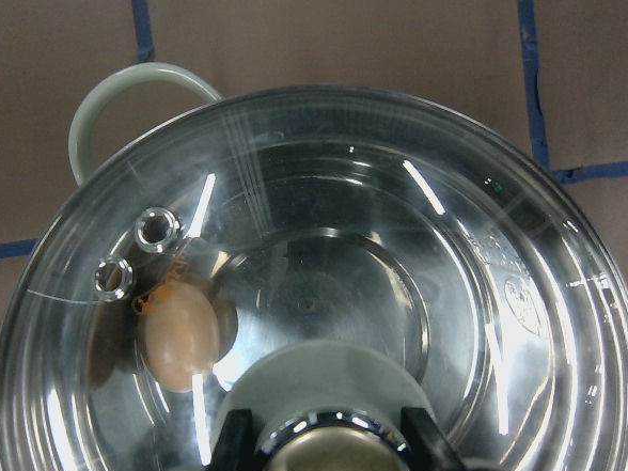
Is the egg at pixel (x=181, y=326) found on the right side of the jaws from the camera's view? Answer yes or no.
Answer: no
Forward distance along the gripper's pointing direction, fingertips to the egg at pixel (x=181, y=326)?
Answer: 95 millimeters
